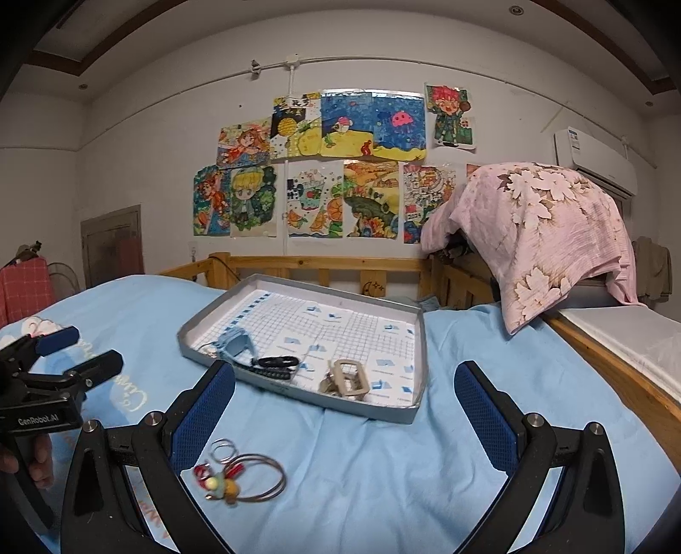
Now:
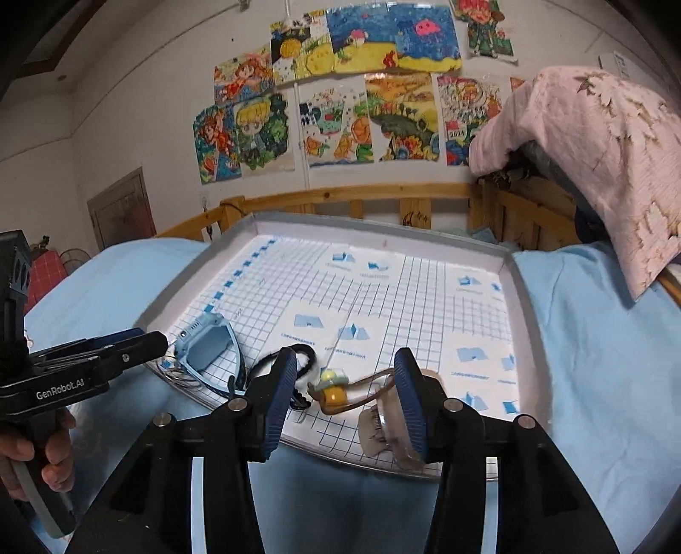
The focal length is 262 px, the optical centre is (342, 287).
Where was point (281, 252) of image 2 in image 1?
[274, 302]
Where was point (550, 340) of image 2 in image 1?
[439, 358]
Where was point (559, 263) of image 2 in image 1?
[461, 315]
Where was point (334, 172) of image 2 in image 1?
[309, 243]
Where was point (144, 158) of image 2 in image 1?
[143, 197]
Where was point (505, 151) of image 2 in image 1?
[445, 234]
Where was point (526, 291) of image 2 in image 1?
[424, 330]
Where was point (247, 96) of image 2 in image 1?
[245, 163]
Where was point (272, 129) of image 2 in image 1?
[261, 198]
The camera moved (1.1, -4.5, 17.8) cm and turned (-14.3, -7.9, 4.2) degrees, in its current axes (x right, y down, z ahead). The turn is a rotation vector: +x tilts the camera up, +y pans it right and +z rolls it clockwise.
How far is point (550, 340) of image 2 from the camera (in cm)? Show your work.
In image 1: (439, 358)
Lens distortion: too large to triangulate
Depth by eye ≈ 17.8 cm
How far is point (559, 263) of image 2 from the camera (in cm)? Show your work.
In image 1: (461, 315)
Lens distortion: too large to triangulate
Depth by eye ≈ 24.4 cm
